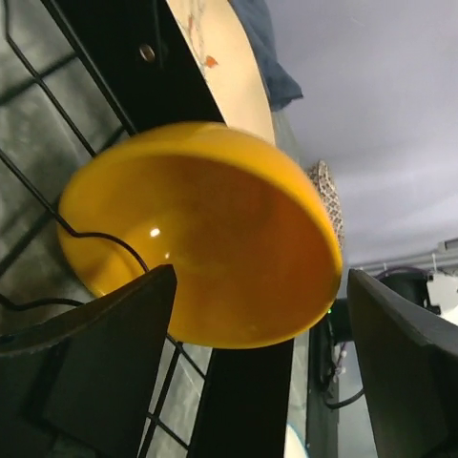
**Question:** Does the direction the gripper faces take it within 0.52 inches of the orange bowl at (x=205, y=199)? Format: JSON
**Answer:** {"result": false}

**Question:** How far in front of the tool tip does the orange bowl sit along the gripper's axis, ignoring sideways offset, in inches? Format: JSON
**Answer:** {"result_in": 1.6}

